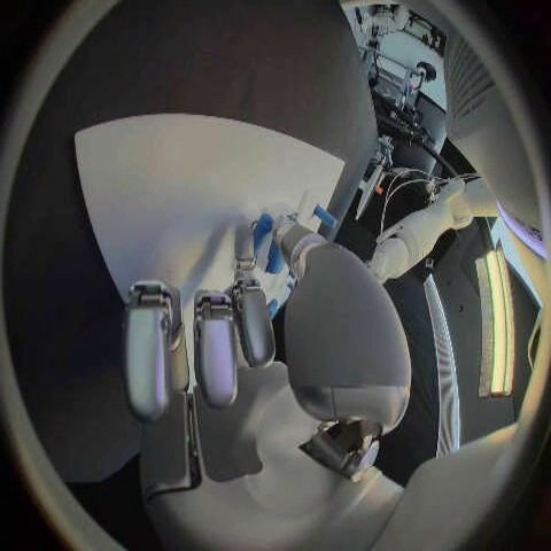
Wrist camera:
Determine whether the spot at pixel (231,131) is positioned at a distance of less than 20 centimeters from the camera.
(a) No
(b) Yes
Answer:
b
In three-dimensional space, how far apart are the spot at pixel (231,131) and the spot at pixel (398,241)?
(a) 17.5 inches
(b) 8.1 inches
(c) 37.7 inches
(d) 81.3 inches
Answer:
a
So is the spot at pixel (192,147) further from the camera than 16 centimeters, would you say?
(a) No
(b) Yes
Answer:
a
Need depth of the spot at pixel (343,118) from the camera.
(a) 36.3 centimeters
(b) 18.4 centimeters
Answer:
b
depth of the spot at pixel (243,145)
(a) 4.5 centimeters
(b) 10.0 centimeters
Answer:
b
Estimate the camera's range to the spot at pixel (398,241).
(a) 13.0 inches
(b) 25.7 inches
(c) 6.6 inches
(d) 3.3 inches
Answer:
a
